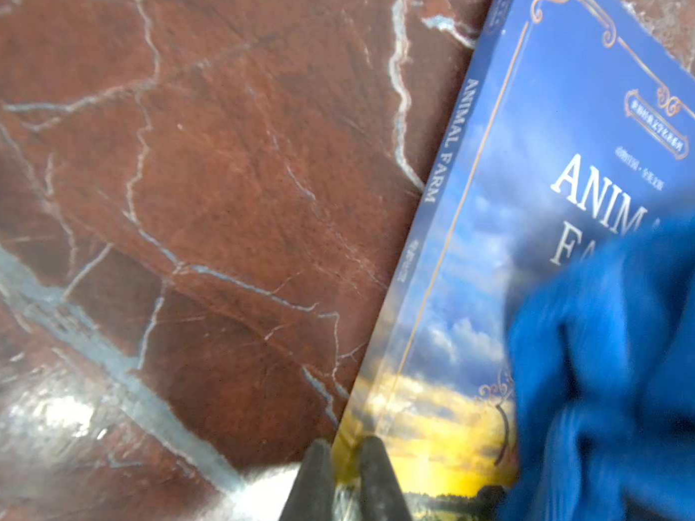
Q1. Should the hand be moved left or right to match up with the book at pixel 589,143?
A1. The book at pixel 589,143? right.

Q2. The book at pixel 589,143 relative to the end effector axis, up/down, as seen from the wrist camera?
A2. A correction of 71 mm up.

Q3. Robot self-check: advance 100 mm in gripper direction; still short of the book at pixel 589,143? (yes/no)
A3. No

